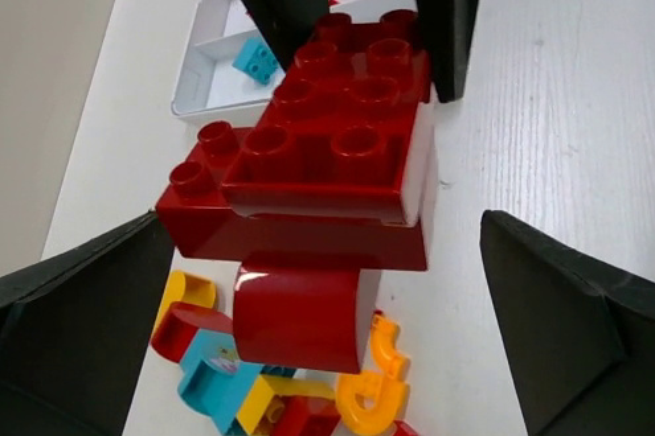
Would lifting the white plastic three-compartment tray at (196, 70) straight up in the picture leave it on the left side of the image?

Yes

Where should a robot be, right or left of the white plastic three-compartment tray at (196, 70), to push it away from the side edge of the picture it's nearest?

Left

